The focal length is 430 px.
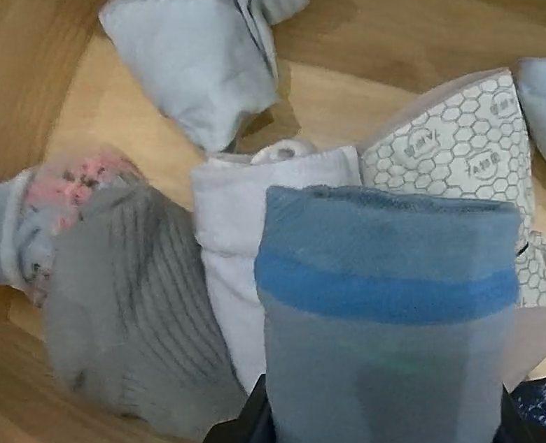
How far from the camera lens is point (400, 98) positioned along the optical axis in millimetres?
197

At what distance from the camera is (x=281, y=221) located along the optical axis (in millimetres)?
83

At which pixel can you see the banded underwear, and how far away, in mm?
[388, 345], 74 mm

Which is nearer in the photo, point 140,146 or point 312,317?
point 312,317

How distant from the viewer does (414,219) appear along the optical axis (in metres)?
0.07

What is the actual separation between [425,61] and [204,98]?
10.7 cm

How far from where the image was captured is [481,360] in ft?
0.24

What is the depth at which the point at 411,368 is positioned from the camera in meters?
0.07

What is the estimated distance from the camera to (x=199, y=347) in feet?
0.52

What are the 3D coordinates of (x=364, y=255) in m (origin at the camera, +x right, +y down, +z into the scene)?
(0.016, 0.006, 0.074)

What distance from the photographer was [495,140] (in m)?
0.14

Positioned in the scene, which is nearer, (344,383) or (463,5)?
(344,383)

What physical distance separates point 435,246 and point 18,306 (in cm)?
26.1

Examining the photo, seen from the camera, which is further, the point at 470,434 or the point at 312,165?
the point at 312,165

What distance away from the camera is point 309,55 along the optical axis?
21.1 cm

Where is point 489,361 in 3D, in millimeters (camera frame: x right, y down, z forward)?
(41, 27, 74)

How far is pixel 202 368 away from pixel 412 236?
4.48 inches
